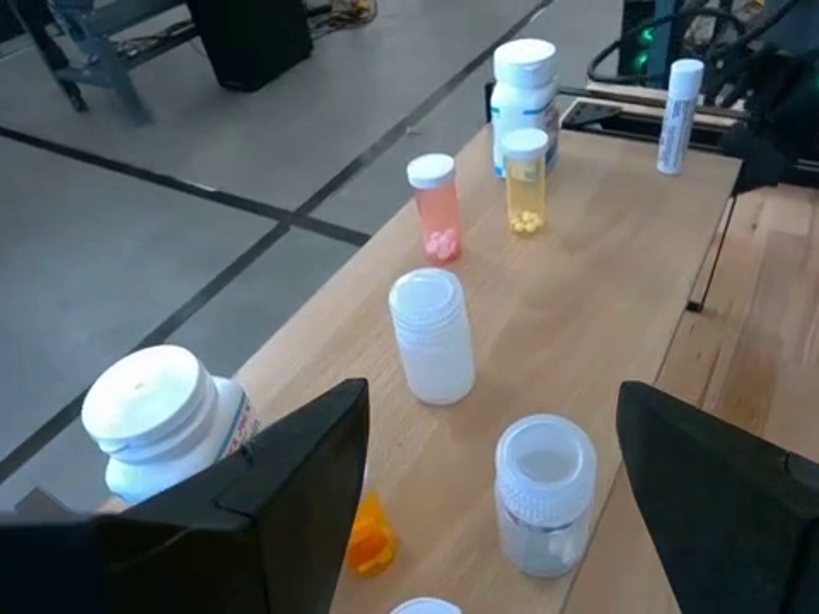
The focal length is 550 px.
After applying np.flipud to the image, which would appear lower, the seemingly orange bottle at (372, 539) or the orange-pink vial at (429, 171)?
The orange-pink vial
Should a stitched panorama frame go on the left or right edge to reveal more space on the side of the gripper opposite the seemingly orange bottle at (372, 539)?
Right
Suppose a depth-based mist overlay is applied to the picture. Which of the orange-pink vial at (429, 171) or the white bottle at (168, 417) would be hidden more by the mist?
The orange-pink vial
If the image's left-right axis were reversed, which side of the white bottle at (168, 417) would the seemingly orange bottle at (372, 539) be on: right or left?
Left
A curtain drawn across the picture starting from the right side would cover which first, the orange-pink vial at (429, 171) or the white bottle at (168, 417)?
The orange-pink vial
